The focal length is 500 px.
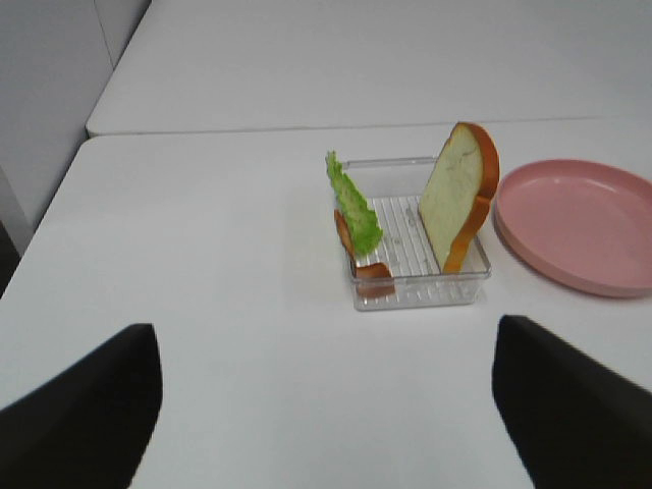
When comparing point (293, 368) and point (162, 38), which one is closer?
point (293, 368)

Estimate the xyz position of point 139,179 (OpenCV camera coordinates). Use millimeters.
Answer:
(-237, -54, 645)

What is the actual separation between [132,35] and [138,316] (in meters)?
0.70

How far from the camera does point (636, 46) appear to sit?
3.211ft

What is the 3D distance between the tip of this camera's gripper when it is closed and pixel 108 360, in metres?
0.05

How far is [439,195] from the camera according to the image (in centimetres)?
54.5

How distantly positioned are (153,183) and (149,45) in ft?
1.42

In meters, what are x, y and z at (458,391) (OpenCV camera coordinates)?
(0.116, 0.146, 0.435)

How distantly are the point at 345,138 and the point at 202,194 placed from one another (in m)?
0.23

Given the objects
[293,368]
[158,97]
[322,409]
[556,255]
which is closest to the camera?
[322,409]

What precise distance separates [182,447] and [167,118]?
0.50 metres

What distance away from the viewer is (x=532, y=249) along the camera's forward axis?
1.719ft

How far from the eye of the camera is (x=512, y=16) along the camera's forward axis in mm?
1088

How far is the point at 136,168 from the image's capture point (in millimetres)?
664

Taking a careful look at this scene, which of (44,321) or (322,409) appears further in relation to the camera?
(44,321)

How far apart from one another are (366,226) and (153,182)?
28.0cm

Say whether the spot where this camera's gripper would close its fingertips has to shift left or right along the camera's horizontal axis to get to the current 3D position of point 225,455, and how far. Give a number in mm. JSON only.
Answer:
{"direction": "left", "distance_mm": 76}

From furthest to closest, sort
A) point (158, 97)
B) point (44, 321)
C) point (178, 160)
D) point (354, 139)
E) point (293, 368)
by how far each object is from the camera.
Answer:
point (158, 97) → point (354, 139) → point (178, 160) → point (44, 321) → point (293, 368)

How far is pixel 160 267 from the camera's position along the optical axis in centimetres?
53.3

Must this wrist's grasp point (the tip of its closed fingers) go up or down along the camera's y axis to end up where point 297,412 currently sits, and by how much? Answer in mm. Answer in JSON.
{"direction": "down", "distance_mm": 126}

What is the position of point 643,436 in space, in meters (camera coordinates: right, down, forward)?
(0.044, 0.030, 0.070)

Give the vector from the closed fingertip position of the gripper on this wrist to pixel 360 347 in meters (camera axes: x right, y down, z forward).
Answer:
(0.033, 0.085, 0.344)

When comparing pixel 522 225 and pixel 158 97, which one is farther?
pixel 158 97

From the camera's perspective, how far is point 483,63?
0.91 m

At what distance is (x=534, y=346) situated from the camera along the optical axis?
10.1 cm

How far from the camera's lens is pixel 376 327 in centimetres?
48.2

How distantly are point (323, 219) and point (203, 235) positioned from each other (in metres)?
0.14
